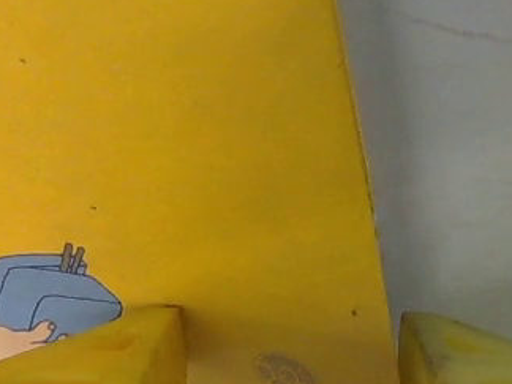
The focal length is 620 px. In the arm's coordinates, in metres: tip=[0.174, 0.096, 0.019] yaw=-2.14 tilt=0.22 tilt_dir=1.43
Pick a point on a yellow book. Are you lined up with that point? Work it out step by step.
Yellow book: at (67, 103)
Where the gripper would land: (291, 341)
Offset right in the image: about -0.027 m
Offset up in the image: about 0.042 m
Image right, in the arm's axes = (cos(yaw), sin(yaw)) = (cos(-2.14), sin(-2.14)) = (-0.539, -0.842)
Image up, in the arm's axes = (-sin(yaw), cos(yaw)) = (0.842, -0.539)
Move = offset right * image right + offset up * image up = -0.027 * (-0.539, -0.842) + 0.042 * (0.842, -0.539) = (0.050, 0.000) m
Target = tip + move = (0.174, 0.096) + (0.050, 0.000) = (0.224, 0.096) m
Length of the move = sqrt(0.050^2 + 0.000^2) = 0.050 m
Lined up (within 0.02 m)? 0.050 >= 0.02, so no
